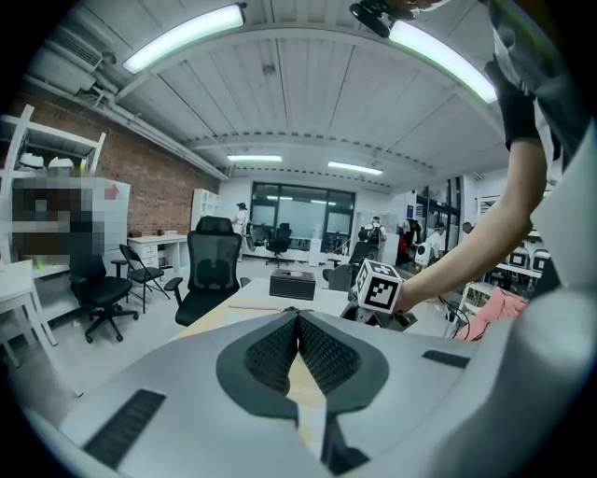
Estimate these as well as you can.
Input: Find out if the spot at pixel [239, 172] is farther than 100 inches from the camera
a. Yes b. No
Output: a
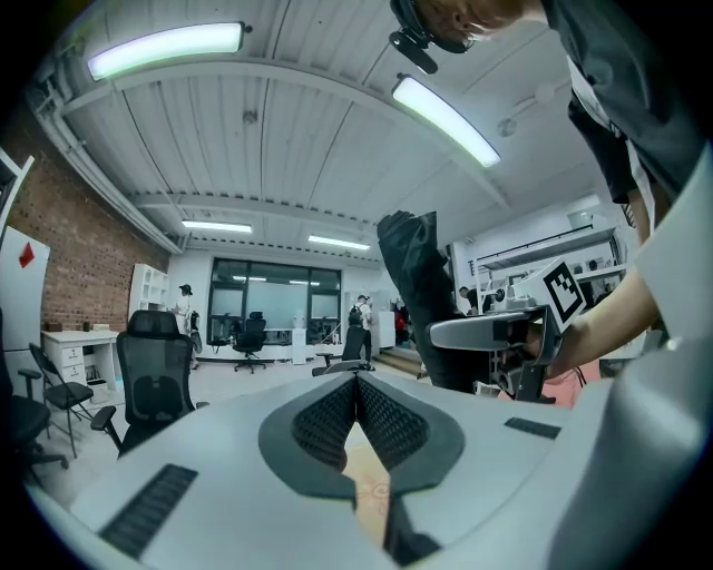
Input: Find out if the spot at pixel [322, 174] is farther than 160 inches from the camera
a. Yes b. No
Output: b
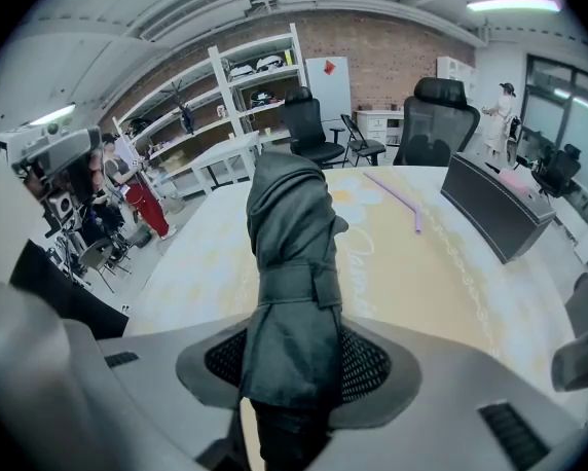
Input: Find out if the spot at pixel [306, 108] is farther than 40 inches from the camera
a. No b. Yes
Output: b
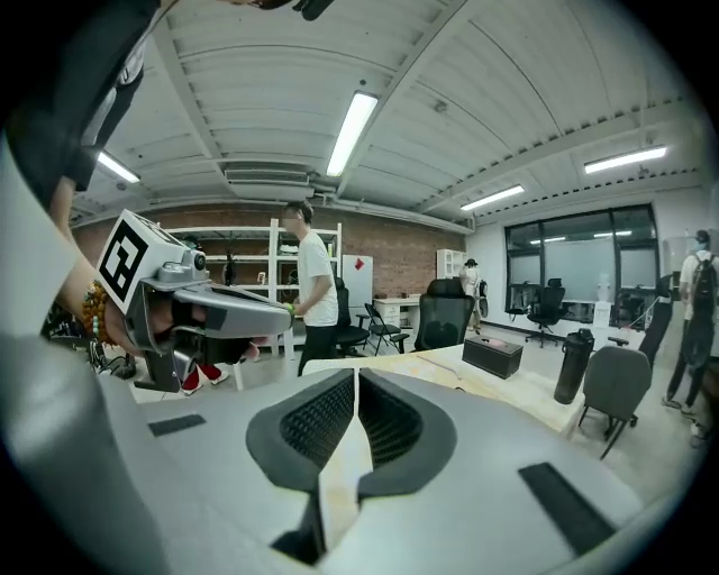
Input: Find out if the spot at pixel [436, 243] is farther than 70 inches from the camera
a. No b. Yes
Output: b
